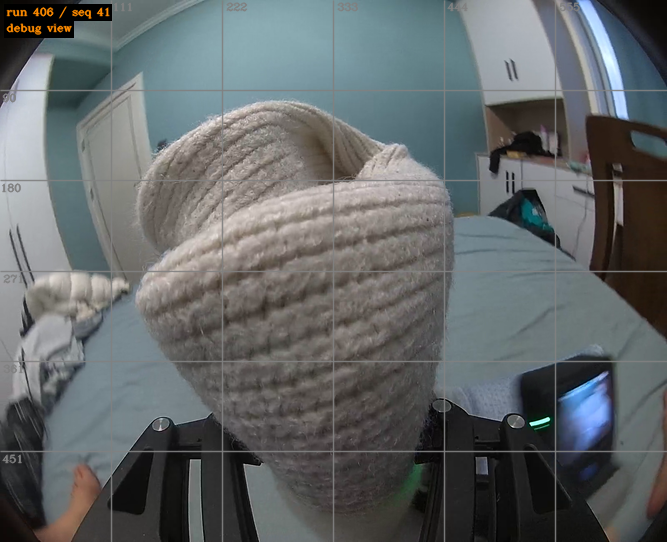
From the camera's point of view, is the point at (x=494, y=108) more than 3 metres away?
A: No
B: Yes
A
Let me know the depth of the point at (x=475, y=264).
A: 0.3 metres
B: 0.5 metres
B
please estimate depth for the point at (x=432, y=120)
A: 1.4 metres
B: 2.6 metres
A
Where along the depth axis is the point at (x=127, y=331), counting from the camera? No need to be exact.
0.5 metres
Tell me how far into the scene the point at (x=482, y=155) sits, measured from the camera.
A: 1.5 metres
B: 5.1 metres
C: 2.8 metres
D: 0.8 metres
A
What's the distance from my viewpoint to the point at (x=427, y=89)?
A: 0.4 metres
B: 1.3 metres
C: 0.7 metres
B
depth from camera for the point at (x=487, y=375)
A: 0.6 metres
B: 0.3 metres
B
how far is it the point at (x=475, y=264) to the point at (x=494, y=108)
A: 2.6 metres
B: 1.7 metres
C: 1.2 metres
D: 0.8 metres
B
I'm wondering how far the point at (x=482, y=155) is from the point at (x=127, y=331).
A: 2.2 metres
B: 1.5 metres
A
